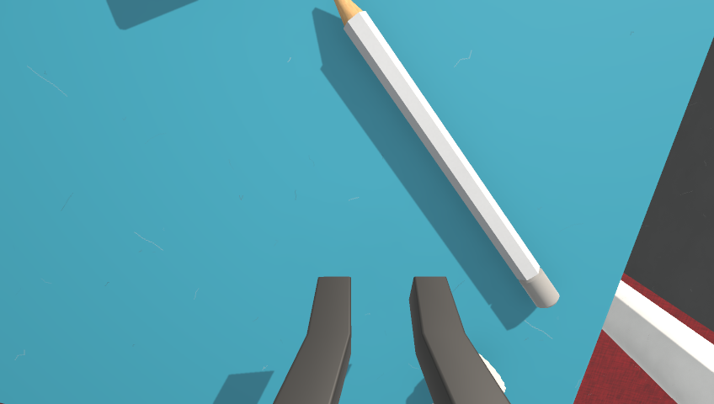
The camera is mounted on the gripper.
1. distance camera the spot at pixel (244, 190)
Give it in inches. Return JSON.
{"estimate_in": 5.7}
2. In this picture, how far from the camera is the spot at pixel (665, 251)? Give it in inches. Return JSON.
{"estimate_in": 22.7}
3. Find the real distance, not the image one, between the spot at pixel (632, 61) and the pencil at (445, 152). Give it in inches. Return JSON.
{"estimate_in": 2.6}
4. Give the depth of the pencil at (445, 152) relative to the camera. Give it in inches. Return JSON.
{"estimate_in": 5.1}
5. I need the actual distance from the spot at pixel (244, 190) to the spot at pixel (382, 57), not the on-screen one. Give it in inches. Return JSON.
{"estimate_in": 2.7}
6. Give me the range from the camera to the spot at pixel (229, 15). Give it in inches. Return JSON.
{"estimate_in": 5.2}
